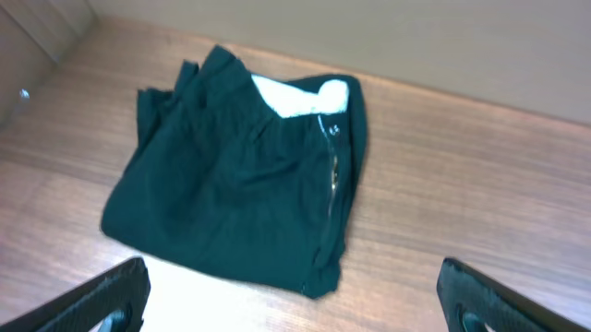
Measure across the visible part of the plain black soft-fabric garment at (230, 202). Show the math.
True span: about 25.0 cm
Edges: (214, 275), (260, 75)
Apparent span = sqrt((260 - 214)^2 + (275 - 75)^2) = 205 px
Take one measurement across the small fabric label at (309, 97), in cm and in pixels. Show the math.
True span: about 11.2 cm
Edges: (260, 95), (347, 100)
Apparent span = sqrt((347 - 260)^2 + (100 - 95)^2) = 87 px
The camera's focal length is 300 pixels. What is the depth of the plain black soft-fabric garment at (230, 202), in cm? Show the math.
Depth = focal length * true span / apparent span = 300 * 25.0 / 205 = 36.6 cm
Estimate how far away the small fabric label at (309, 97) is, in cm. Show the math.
Depth = focal length * true span / apparent span = 300 * 11.2 / 87 = 38.6 cm
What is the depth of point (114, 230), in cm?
30.4
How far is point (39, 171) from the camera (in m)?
0.379
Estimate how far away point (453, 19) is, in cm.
33.7
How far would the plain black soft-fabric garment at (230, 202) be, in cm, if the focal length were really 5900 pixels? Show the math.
Depth = focal length * true span / apparent span = 5900 * 25.0 / 205 = 719.5 cm
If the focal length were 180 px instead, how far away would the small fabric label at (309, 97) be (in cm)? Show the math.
Depth = focal length * true span / apparent span = 180 * 11.2 / 87 = 23.2 cm
